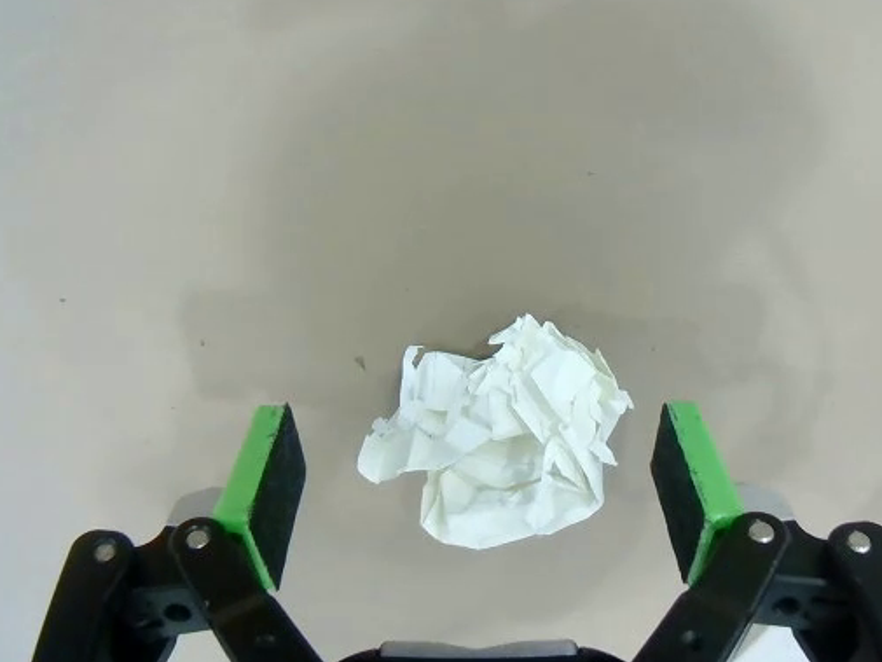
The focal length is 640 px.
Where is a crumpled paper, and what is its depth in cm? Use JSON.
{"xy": [496, 449], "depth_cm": 13.8}
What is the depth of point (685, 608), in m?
0.079
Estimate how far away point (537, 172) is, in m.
0.137
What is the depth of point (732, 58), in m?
0.129
